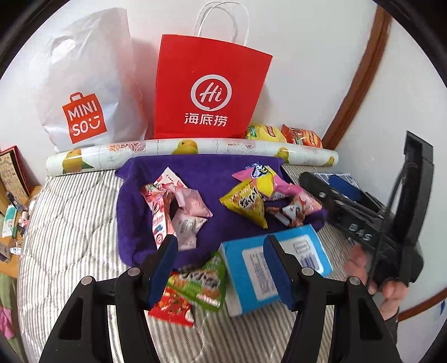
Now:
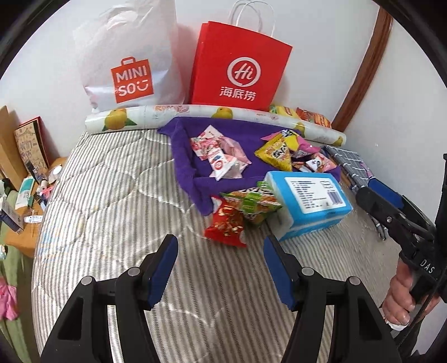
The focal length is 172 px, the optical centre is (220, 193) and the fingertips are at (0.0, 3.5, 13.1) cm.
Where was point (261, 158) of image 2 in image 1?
[227, 206]
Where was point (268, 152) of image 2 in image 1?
[235, 200]
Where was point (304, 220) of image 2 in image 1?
[258, 307]
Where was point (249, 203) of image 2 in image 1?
[187, 296]
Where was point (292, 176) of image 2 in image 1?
[252, 247]
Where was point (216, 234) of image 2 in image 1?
[160, 314]
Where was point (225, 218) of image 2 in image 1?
[168, 299]
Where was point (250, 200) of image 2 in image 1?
[187, 293]
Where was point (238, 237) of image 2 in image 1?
[184, 316]
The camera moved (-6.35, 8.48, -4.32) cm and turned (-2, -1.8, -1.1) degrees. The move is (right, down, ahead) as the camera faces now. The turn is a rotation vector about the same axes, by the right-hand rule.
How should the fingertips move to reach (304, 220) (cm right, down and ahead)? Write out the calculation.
Match in image 1: (258, 307)
Lens distortion: too large to triangulate
Depth by eye ≈ 20.0 cm
Right of the camera ≈ 10.8 cm
Down from the camera ≈ 3.4 cm
Offset = (right, down, depth) - fingertips = (10.8, 3.4, 20.0) - (0.0, 3.5, 13.1) = (10.8, -0.1, 6.9) cm
If I closed now, would that point be between the fingertips? no
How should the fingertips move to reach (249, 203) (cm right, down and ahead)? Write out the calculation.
Match in image 1: (187, 296)
Lens distortion: too large to triangulate
Depth by eye ≈ 19.7 cm
Right of the camera = (x - centre x) * depth / focal length = (249 - 220) * 19.7 / 172 = 3.3 cm
Down from the camera = (y - centre y) * depth / focal length = (203 - 193) * 19.7 / 172 = 1.1 cm
Offset = (right, down, depth) - fingertips = (3.3, 1.1, 19.7) - (0.0, 3.5, 13.1) = (3.3, -2.4, 6.6) cm
If I closed now, would that point be between the fingertips? no
